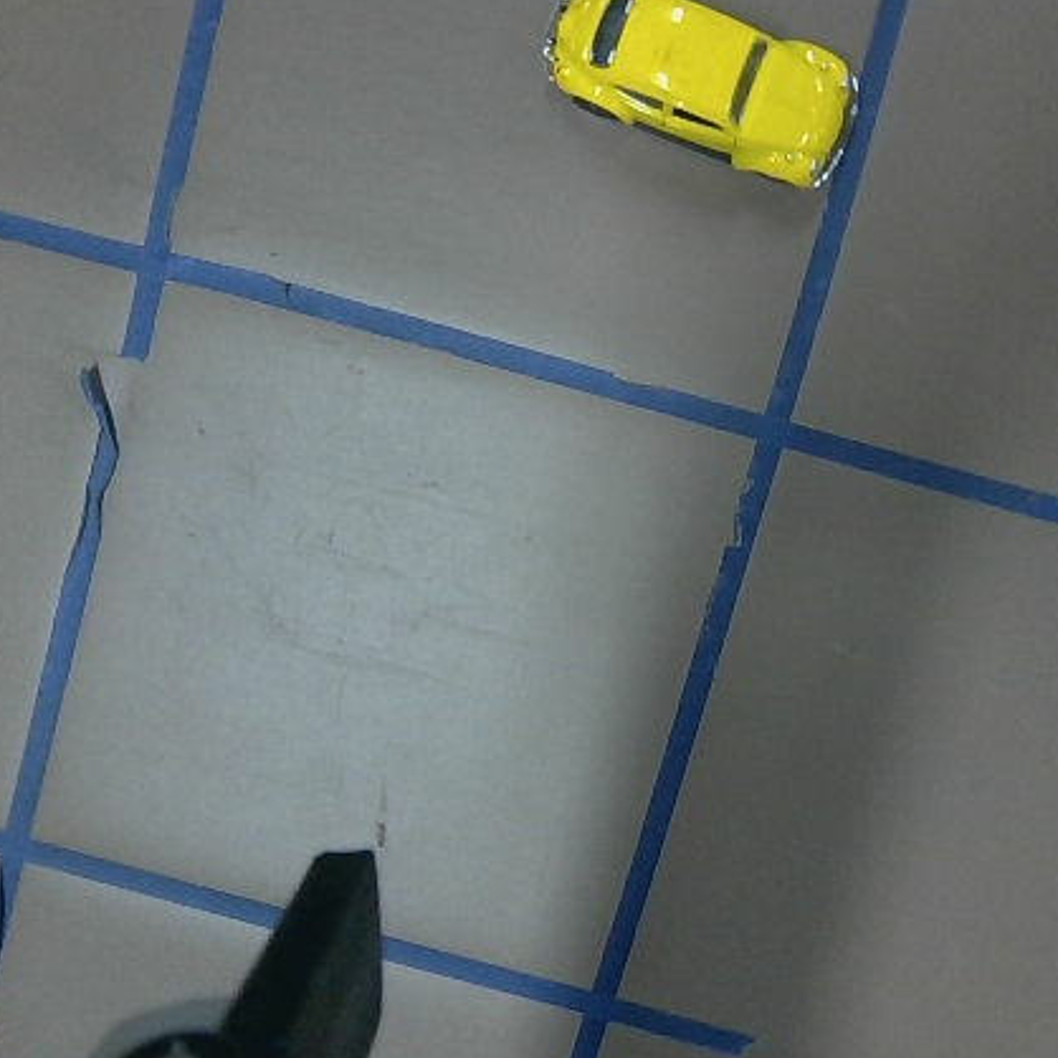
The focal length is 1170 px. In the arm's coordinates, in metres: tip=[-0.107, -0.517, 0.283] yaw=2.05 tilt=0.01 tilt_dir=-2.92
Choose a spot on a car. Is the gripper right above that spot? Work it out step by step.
Car: at (644, 56)
Spot straight below the gripper: (667, 541)
Gap right in the image ≈ -0.007 m
Gap up in the image ≈ 0.173 m
Image right, in the arm's axes = (cos(yaw), sin(yaw)) = (cos(2.05), sin(2.05)) = (-0.461, 0.887)
Image up, in the arm's axes = (-sin(yaw), cos(yaw)) = (-0.887, -0.461)
Move = gap right * image right + gap up * image up = -0.007 * (-0.461, 0.887) + 0.173 * (-0.887, -0.461) = (-0.150, -0.086) m
New position = tip + move = (-0.107, -0.517) + (-0.150, -0.086) = (-0.257, -0.603) m
Length of the move = sqrt((-0.150)^2 + (-0.086)^2) = 0.173 m
Lined up (within 0.02 m)? 0.173 >= 0.02, so no
